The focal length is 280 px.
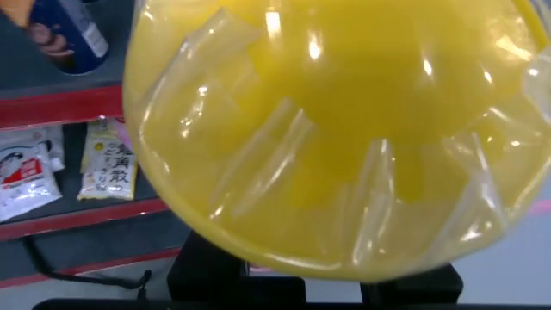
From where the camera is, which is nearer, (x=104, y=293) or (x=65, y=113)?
(x=65, y=113)

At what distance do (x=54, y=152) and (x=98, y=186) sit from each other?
16.0 cm

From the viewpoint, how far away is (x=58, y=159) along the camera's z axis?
0.719m

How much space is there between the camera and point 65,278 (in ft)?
3.331

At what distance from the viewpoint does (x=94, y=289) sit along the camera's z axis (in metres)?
1.042

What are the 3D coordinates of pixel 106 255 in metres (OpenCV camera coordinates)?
(-0.620, 0.370, 1.041)

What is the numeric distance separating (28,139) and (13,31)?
0.461 meters

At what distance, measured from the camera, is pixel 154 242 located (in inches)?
41.74

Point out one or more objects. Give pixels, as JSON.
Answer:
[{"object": "yellow lid", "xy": [344, 120]}]

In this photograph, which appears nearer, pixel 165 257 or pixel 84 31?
pixel 84 31

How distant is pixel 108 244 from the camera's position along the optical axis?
105.4cm

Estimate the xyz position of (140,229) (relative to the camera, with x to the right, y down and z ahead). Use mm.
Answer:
(-508, 283, 1074)

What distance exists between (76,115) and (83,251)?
3.003 feet

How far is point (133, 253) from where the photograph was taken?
1.046 m

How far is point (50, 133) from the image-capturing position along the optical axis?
0.737 m

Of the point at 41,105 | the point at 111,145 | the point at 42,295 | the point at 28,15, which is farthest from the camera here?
the point at 42,295

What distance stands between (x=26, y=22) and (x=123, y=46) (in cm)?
10.1

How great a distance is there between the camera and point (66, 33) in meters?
0.296
